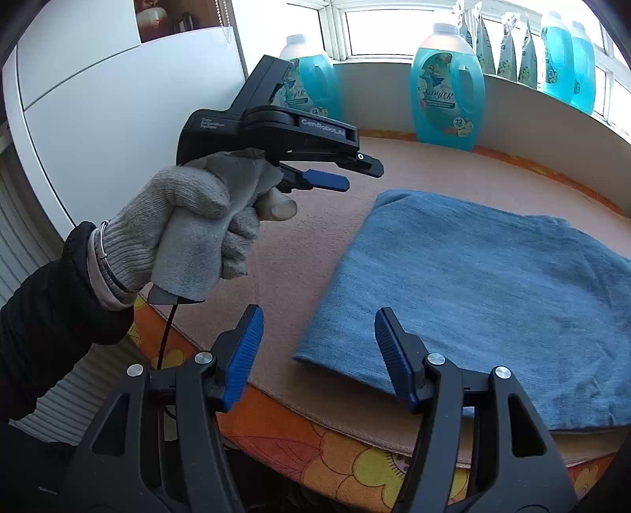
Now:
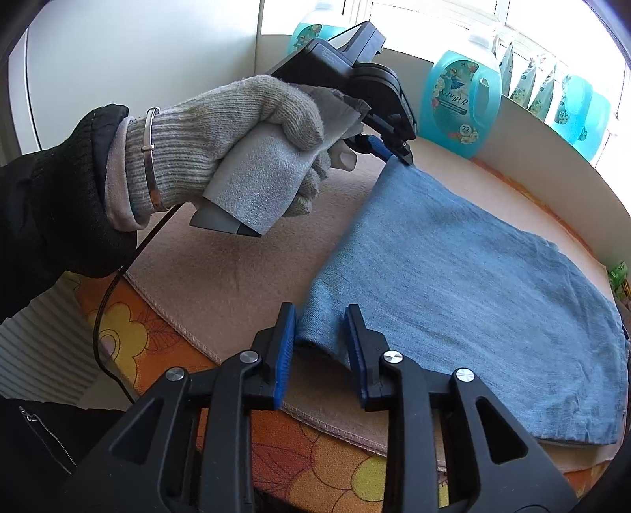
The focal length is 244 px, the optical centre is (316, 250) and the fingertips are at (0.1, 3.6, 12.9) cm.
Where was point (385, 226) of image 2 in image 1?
[370, 253]
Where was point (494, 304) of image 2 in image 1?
[490, 302]
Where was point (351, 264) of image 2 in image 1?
[338, 291]
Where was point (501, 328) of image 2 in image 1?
[498, 325]
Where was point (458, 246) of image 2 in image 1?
[450, 252]
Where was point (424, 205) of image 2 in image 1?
[411, 220]
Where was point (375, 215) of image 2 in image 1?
[360, 245]
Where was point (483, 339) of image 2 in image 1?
[475, 339]
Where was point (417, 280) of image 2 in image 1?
[407, 293]
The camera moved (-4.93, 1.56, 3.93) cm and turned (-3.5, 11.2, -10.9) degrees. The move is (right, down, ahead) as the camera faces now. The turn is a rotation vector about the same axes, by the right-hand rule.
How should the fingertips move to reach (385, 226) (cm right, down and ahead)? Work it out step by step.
Same point in image 1: (370, 253)
Lens distortion: small
With the camera's turn undone = (370, 253) rotated by (3.5, -11.2, 10.9) degrees = (322, 244)
Disparity in x = 322 - 385 = -63 px
Pixels from centre = 322 - 316 = 6 px
Depth = (focal length × move right - pixels from centre × move ahead) / disparity = (244 × (-4.93) - 6 × 3.93) / (-63) = (-1202.92 - 23.58) / (-63) = -1226.5 / (-63) = 19.5 cm
Right of the camera ≈ 5.7 cm
Down from the camera ≈ -1.9 cm
Offset = (right, down, depth) - fingertips = (5.7, -1.9, 19.5) - (0.1, 3.6, 12.9) = (5.6, -5.5, 6.6) cm
Between the fingers? no
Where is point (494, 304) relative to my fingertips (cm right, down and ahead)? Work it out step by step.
Same point in image 1: (490, 302)
Lens distortion: too large to triangulate
Depth by eye ≈ 16.9 cm
Right of the camera ≈ 15.8 cm
Down from the camera ≈ 4.8 cm
Offset = (right, down, depth) - fingertips = (15.8, 4.8, 16.9) - (0.1, 3.6, 12.9) = (15.7, 1.2, 4.0) cm
Between the fingers? no
